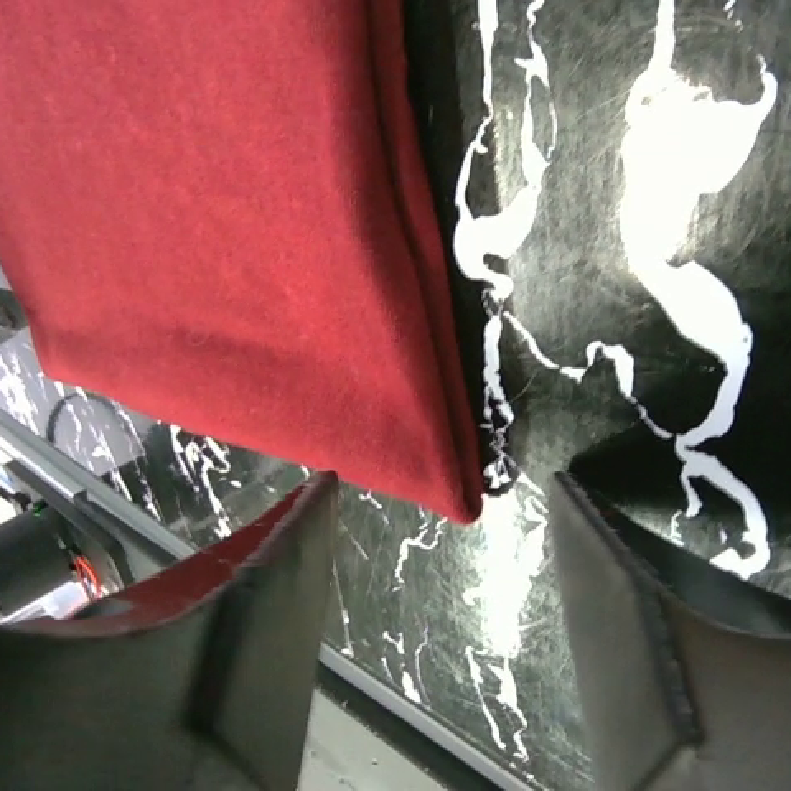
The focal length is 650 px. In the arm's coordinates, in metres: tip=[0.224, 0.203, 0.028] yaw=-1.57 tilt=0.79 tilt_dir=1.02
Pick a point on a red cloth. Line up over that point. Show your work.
Red cloth: pixel (196, 168)
Going straight down, the gripper lands at: (478, 462)
Error right in the picture ≈ -0.078 m
Error up in the picture ≈ 0.064 m
Picture right, in the arm's axes = (cos(yaw), sin(yaw)) = (cos(-1.57), sin(-1.57)) = (0.001, -1.000)
Picture up, in the arm's axes = (-sin(yaw), cos(yaw)) = (1.000, 0.001)
Move = error right × picture right + error up × picture up = -0.078 × (0.001, -1.000) + 0.064 × (1.000, 0.001) = (0.064, 0.078) m
Goal = tip + move = (0.224, 0.203) + (0.064, 0.078) = (0.288, 0.281) m
Length of the move = √(0.064² + 0.078²) = 0.101 m
Already lined up (within 0.02 m)? 0.101 ≥ 0.02, so no
